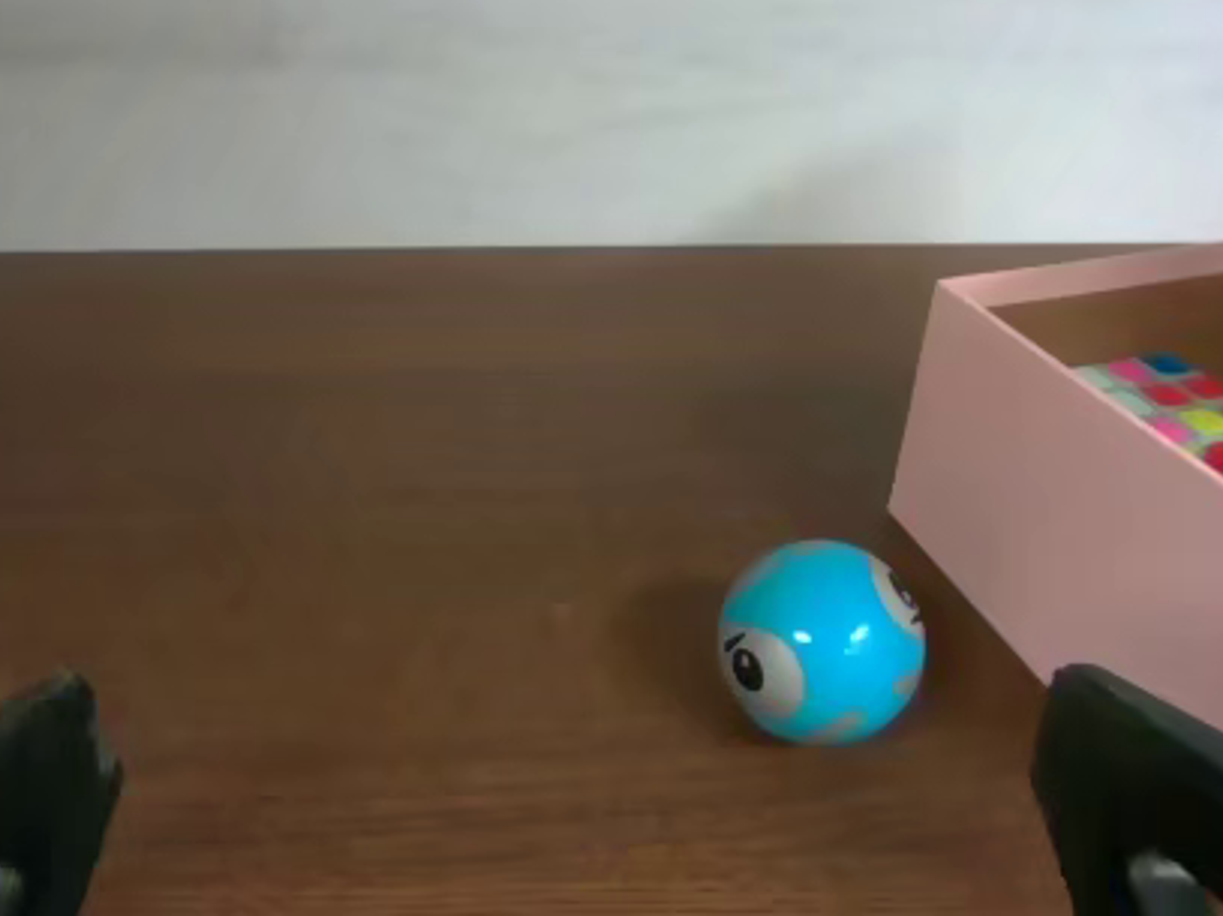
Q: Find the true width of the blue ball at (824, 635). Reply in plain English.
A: 5.6 cm, roughly.
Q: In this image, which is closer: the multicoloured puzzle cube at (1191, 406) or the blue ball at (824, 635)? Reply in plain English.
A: The closer one is the blue ball.
